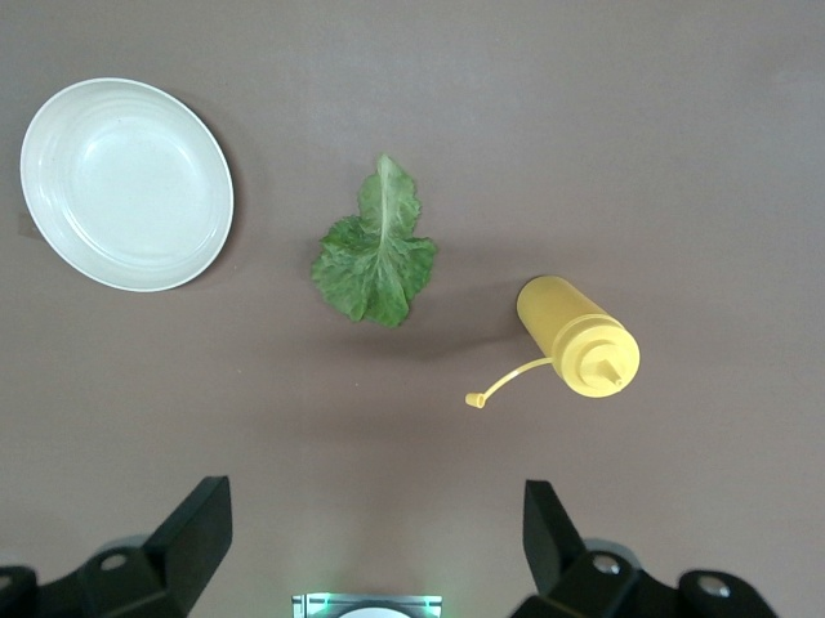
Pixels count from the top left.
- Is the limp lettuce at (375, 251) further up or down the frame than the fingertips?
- Up
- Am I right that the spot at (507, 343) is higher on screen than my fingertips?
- Yes
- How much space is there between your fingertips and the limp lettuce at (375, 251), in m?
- Roughly 0.362 metres
